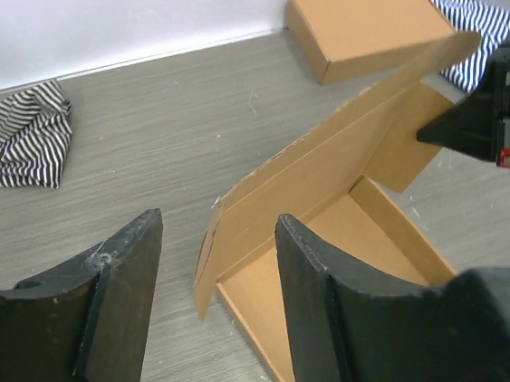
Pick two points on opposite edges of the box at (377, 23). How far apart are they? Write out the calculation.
Real span ≈ 27.0 cm
Edges: (298, 42), (437, 9)
Apparent span = √((437 − 298)² + (42 − 9)²) = 143 px
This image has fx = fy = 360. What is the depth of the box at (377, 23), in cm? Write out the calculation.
Depth = focal length × real span / apparent span = 360 × 27.0 / 143 = 68.0 cm
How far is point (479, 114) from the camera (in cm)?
31.6
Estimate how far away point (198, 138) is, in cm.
60.9
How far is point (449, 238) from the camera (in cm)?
52.7
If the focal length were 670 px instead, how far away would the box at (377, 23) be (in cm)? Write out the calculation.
Depth = focal length × real span / apparent span = 670 × 27.0 / 143 = 126.5 cm
